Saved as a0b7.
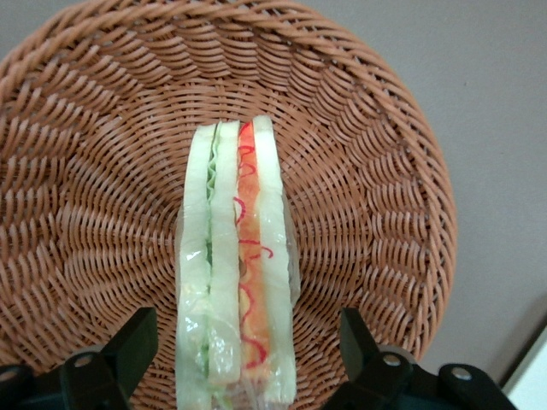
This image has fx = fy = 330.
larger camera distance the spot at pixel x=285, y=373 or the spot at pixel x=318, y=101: The spot at pixel x=318, y=101.
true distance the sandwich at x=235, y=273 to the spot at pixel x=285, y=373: 4.5 cm.
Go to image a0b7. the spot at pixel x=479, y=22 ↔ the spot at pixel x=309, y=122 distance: 13.5 cm.
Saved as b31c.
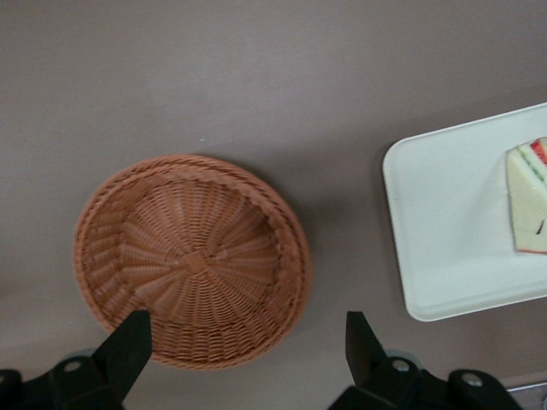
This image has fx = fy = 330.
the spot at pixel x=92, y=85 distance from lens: 40.1 cm.
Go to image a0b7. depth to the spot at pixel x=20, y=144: 19.6 cm.
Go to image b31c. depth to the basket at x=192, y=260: 45.4 cm.
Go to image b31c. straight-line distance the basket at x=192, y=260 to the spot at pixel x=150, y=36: 28.4 cm.
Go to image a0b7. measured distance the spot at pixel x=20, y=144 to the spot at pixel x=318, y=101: 18.1 cm.
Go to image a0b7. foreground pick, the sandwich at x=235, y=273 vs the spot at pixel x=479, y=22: The sandwich at x=235, y=273.
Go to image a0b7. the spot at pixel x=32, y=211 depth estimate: 21.9 cm.
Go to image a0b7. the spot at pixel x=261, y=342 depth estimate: 13.4 cm.
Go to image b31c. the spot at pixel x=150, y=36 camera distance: 38.5 cm.
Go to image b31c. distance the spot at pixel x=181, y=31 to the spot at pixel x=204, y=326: 38.9 cm.
